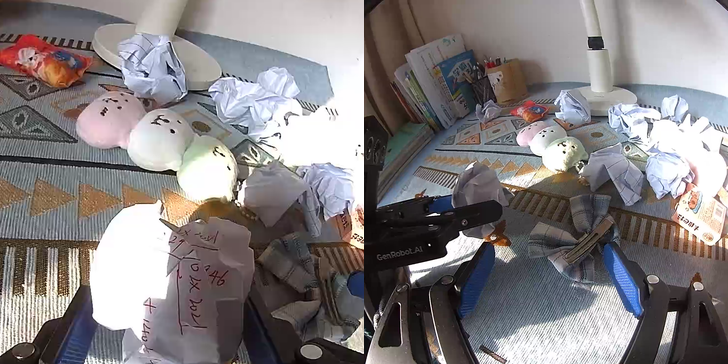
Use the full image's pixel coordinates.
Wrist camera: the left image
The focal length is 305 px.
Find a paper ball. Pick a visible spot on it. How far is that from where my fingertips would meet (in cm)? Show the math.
Where the fingertips would meet: pixel (165, 292), depth: about 13.1 cm
Paper ball: pixel (174, 299), depth: about 8.7 cm
Forward = object depth - fingertip depth = 8.7 - 13.1 = -4.4 cm
Right of the fingertips: about 0.3 cm
Down from the fingertips: about -1.0 cm
Total distance = sqrt(forward^2 + right^2 + down^2) = sqrt((-4.4)^2 + 0.3^2 + (-1.0)^2) = 4.5 cm
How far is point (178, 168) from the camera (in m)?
0.19
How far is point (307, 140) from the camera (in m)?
0.26
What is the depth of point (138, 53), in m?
0.23
